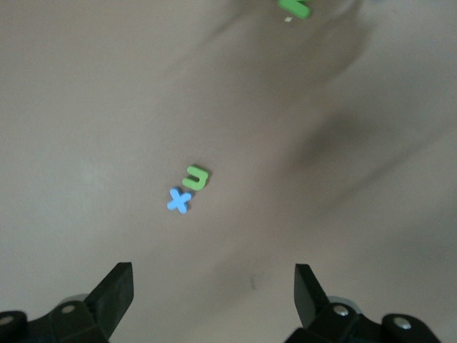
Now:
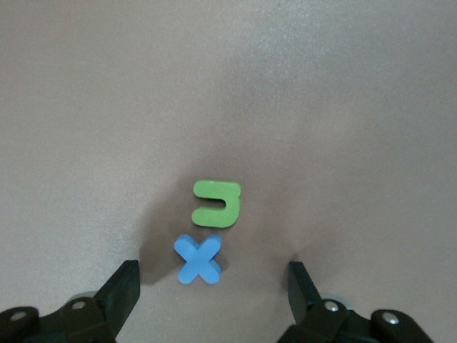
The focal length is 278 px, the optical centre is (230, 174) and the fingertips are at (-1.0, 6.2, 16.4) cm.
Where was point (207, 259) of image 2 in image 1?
[183, 202]
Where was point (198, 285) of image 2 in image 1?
[176, 212]
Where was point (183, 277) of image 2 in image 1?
[169, 206]
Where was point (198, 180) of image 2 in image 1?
[190, 166]
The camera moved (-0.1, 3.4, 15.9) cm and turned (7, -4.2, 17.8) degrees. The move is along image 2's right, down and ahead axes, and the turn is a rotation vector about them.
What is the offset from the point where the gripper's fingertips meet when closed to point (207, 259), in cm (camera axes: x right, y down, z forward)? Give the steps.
Same point in image 1: (183, 202)
Lens distortion: small
With the camera's turn undone = (183, 202) rotated by (-7, 4.2, -17.8) degrees = (219, 246)
Shift in y = 246 - 259 = -13 px
Pixels from centre = 246 - 174 = 72 px
Depth = (focal length × move down - pixels from centre × move ahead) / shift = (278 × 3.4 - 72 × 15.9) / (-13) = (945.2 - 1144.8) / (-13) = -199.6 / (-13) = 15.4 cm
Right of the camera = (x - centre x) × depth / focal length = (207 - 230) × 15.4 / 278 = -1.3 cm
Down from the camera = (y - centre y) × depth / focal length = (259 - 174) × 15.4 / 278 = 4.7 cm
Offset = (right, down, depth) - fingertips = (-1.3, 4.7, 15.4) - (-1.0, 6.2, 16.4) = (-0.3, -1.5, -1.0) cm
Between the fingers? maybe
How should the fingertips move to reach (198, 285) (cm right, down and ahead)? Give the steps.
Same point in image 1: (176, 212)
Lens distortion: small
With the camera's turn undone = (176, 212) rotated by (-7, 4.2, -17.8) degrees = (215, 258)
Shift in y = 258 - 285 = -27 px
Pixels from centre = 258 - 174 = 84 px
Depth = (focal length × move down - pixels from centre × move ahead) / shift = (278 × 3.4 - 84 × 15.9) / (-27) = (945.2 - 1335.6) / (-27) = -390.4 / (-27) = 14.5 cm
Right of the camera = (x - centre x) × depth / focal length = (198 - 230) × 14.5 / 278 = -1.7 cm
Down from the camera = (y - centre y) × depth / focal length = (285 - 174) × 14.5 / 278 = 5.8 cm
Offset = (right, down, depth) - fingertips = (-1.7, 5.8, 14.5) - (-1.0, 6.2, 16.4) = (-0.7, -0.4, -1.9) cm
Between the fingers? yes
